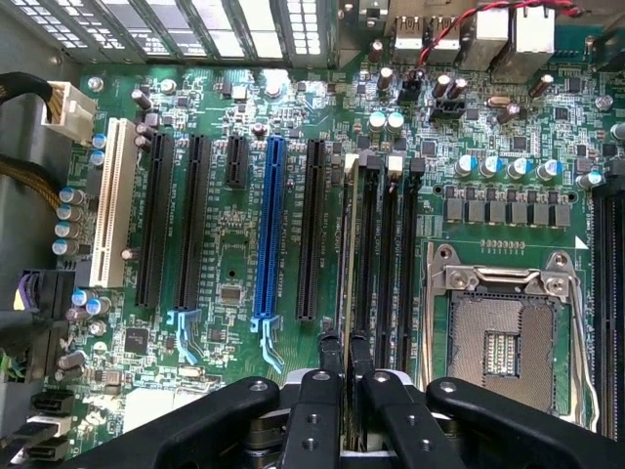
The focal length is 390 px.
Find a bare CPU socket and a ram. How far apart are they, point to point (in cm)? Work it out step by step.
Bare CPU socket: pixel (508, 341), depth ≈ 18.5 cm
Ram: pixel (347, 253), depth ≈ 19.3 cm
Difference in the image plane ≈ 8.8 cm
Depth difference = 19.3 − 18.5 = 0.8 cm
Straight-line distance = √(difference in the image plane² + depth difference²) = √(8.8² + 0.8²) = 8.8 cm
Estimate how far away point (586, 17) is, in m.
0.181
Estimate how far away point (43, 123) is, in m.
0.187
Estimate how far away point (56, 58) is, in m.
0.205
